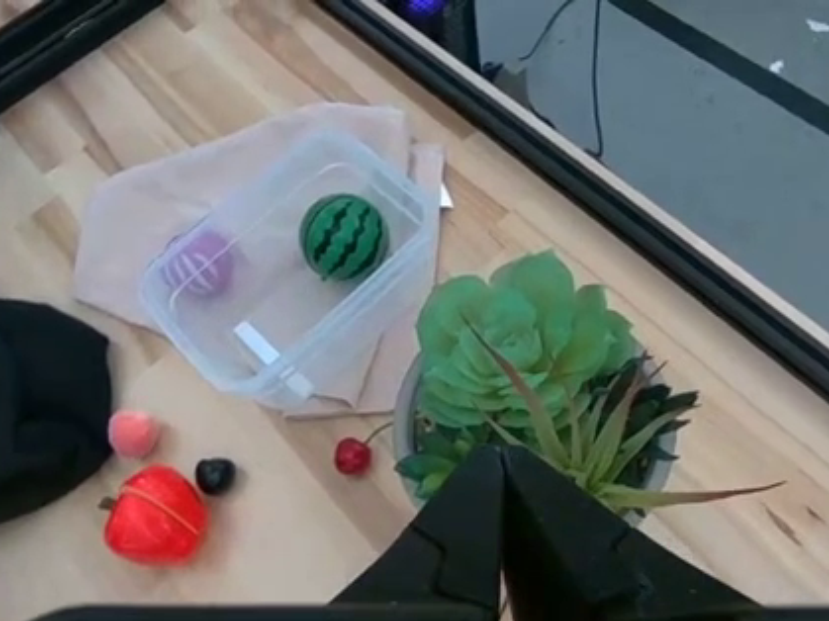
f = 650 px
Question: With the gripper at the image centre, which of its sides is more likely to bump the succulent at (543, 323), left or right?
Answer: right

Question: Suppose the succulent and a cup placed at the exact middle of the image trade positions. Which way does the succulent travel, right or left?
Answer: left

